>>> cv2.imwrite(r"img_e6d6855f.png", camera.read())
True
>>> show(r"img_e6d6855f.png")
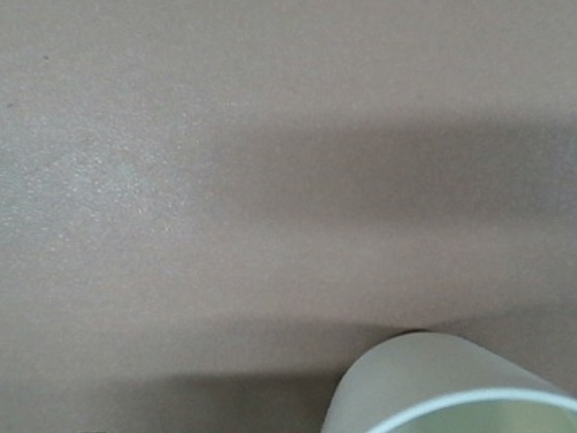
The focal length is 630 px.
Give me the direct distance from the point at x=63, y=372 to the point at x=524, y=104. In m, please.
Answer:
0.161 meters
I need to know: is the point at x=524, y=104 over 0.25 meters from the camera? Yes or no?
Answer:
no
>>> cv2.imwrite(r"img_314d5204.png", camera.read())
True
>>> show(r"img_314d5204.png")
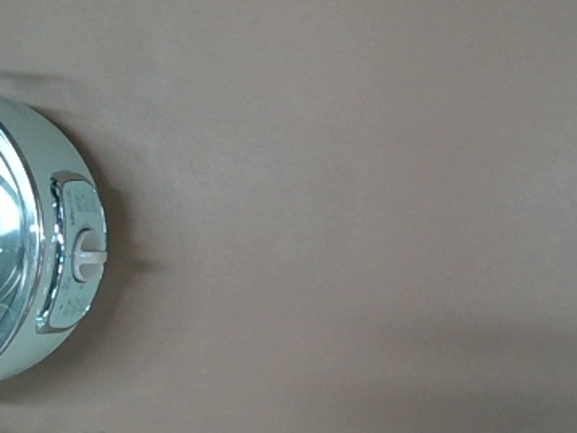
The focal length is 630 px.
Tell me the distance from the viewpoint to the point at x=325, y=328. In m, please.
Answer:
0.553 meters
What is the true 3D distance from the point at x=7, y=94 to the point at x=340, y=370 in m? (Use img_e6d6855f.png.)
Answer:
0.128 meters
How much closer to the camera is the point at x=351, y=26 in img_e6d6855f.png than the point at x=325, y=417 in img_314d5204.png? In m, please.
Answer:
0.367 meters
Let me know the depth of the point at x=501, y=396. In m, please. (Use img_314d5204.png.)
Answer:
0.542 meters
